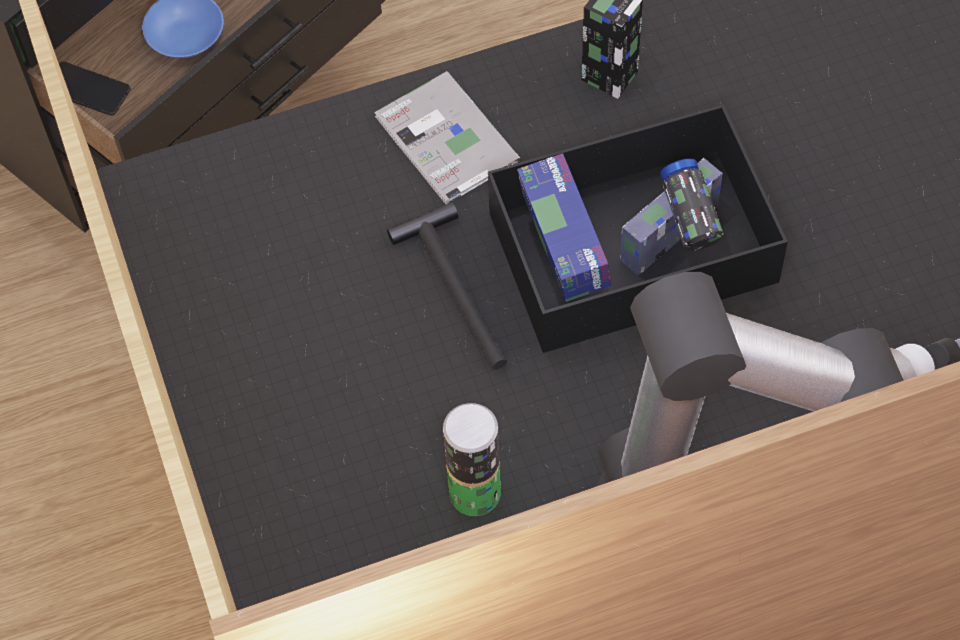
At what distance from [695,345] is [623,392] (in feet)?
1.925

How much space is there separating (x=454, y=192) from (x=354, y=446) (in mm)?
455

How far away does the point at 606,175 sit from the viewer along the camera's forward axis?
3097 millimetres

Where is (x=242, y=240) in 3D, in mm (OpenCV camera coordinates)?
(-369, -124, 3084)

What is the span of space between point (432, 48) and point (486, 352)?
1.348m

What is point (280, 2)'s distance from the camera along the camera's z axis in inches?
140.01

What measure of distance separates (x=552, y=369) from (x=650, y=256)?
0.767ft

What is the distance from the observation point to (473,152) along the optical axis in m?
3.137

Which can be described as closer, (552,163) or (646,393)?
(646,393)

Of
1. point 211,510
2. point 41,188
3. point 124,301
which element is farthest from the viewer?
point 41,188

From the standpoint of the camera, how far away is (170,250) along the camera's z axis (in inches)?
121.20

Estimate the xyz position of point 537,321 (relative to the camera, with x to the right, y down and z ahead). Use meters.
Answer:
(0.085, 0.002, 2.936)

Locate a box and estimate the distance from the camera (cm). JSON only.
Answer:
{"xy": [611, 43], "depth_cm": 308.0}

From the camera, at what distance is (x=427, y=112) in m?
3.177

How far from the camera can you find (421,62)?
413.1 centimetres

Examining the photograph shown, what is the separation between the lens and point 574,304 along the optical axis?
2874mm

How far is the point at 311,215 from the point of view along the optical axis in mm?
3102

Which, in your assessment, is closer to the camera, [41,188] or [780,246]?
[780,246]
